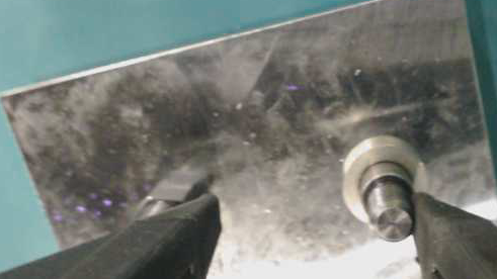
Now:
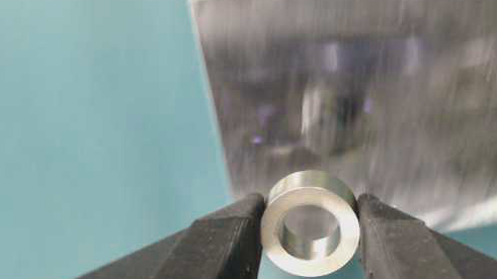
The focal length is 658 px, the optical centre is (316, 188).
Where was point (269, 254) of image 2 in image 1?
moved
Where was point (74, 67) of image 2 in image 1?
out of view
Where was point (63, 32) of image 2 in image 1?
out of view
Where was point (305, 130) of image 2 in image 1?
hidden
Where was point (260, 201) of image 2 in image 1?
on the gripper
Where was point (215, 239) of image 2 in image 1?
on the gripper
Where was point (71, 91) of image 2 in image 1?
out of view
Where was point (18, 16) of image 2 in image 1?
out of view
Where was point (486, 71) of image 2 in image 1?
[338, 161]
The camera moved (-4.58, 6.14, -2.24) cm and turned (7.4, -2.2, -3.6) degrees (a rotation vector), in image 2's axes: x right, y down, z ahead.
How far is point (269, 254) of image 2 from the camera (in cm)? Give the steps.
Same point in image 1: it moved, so can't triangulate
Depth by eye ≈ 16.2 cm
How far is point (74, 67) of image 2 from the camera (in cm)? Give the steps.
Same point in image 1: out of view, so can't triangulate
Depth by eye ≈ 27.3 cm
